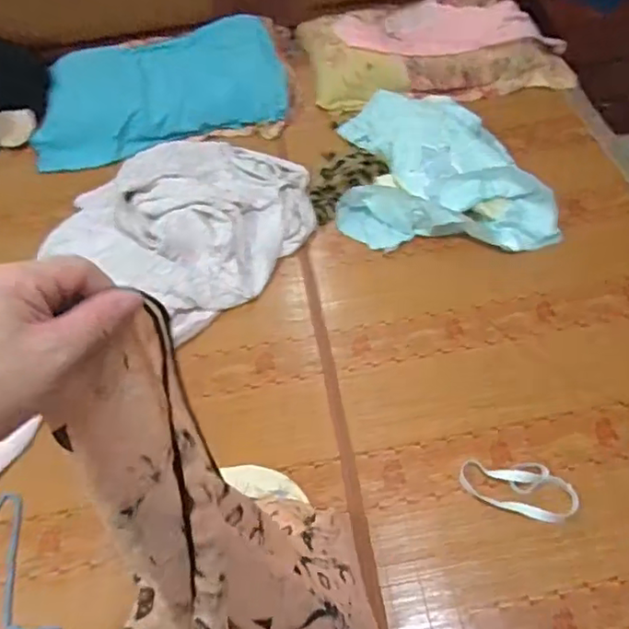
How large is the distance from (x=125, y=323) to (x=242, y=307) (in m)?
0.97

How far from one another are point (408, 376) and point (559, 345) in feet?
1.04

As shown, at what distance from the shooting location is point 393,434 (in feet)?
3.53

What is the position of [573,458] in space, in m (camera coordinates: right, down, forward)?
(0.472, 0.262, 1.024)

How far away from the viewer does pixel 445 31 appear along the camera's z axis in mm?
1757

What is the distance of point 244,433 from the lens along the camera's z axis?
3.575 feet

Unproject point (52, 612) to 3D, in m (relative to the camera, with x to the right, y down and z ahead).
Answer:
(-0.414, 0.475, 0.935)

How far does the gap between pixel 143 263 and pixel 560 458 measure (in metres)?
0.93

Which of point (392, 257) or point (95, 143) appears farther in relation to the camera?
point (95, 143)

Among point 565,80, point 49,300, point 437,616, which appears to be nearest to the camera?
point 49,300

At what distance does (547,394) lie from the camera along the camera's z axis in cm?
111.2

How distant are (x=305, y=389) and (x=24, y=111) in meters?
1.19

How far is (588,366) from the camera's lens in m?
1.14

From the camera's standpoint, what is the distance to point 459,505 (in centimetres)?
96.4

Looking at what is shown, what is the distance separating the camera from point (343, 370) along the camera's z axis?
3.834 feet

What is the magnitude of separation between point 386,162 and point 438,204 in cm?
19.5

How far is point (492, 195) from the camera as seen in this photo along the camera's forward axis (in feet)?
4.38

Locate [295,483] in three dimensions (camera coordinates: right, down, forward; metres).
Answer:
(-0.034, 0.299, 1.020)

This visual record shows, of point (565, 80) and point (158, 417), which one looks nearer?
point (158, 417)

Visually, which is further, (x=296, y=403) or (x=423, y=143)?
(x=423, y=143)

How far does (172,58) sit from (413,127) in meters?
0.80

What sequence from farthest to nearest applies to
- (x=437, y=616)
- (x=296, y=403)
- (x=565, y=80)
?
(x=565, y=80), (x=296, y=403), (x=437, y=616)

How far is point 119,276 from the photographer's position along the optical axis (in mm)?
1282
